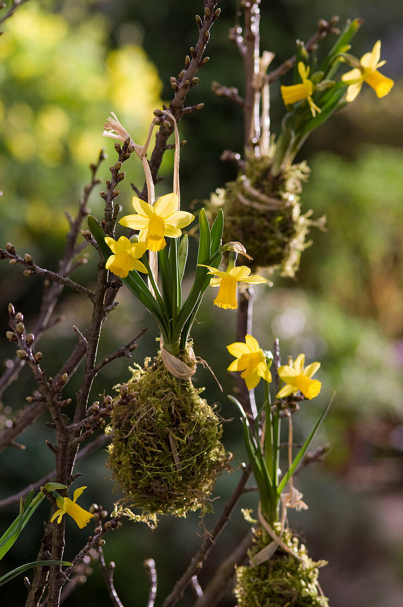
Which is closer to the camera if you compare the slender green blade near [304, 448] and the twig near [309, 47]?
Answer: The slender green blade, it seems.
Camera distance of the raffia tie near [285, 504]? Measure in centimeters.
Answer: About 63.5 cm from the camera.
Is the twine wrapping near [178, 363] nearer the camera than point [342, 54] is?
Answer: yep
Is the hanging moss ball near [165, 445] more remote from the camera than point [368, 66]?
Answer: nope
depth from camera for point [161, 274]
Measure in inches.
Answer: I'd say 22.9 in.
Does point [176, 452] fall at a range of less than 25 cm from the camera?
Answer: nope
